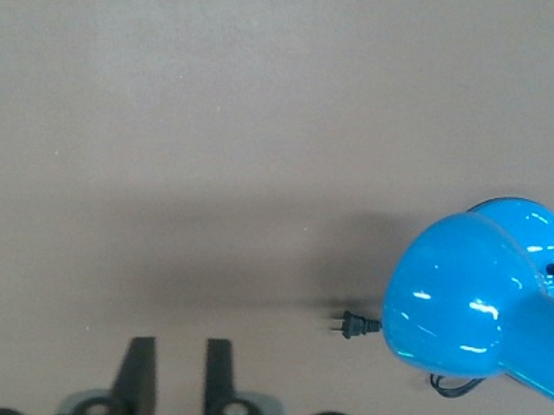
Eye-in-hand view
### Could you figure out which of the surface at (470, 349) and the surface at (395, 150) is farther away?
the surface at (395, 150)

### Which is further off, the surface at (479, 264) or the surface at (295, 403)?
the surface at (295, 403)

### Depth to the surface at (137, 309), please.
approx. 22.2 inches

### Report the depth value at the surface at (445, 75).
approx. 21.6 inches

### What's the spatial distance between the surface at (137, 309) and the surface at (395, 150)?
approx. 12.4 inches

